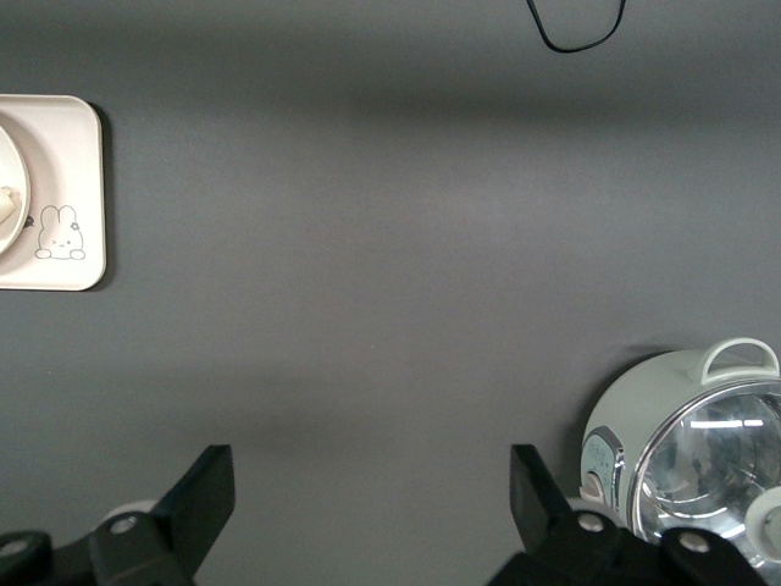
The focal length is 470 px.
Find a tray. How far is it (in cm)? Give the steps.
Position in the image: (61, 159)
Opposite edges: (53, 97), (53, 289)
Size in pixels = 289 - 97 = 192 px
True size ≈ 22.3 cm
Depth = focal length · true size / size in pixels = 470 · 22.3 / 192 = 54.6 cm
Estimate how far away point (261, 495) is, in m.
0.582
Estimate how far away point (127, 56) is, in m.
0.536
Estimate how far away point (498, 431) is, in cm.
56.7
